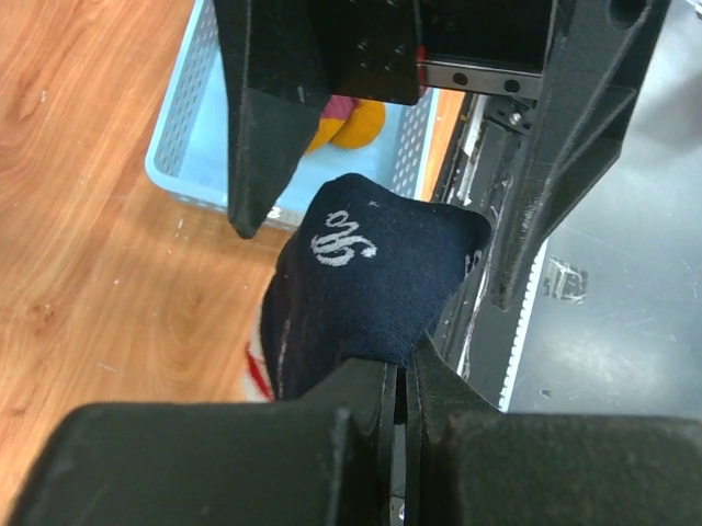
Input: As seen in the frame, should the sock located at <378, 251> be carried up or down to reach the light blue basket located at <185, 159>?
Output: up
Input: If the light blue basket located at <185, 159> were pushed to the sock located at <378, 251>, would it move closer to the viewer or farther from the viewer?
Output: closer
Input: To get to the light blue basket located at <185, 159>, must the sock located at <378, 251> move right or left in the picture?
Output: left
